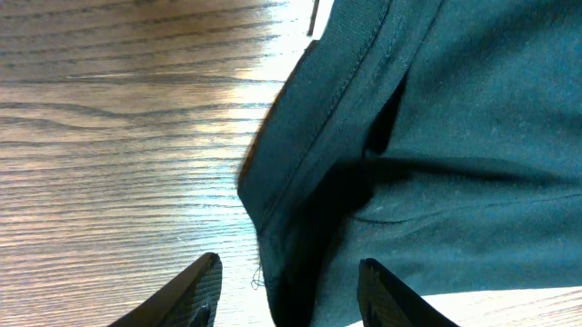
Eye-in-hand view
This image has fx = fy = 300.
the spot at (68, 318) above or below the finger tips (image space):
Below
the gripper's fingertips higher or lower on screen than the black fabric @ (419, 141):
Lower
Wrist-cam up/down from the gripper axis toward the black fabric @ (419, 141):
Up
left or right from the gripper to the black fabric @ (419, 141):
Right
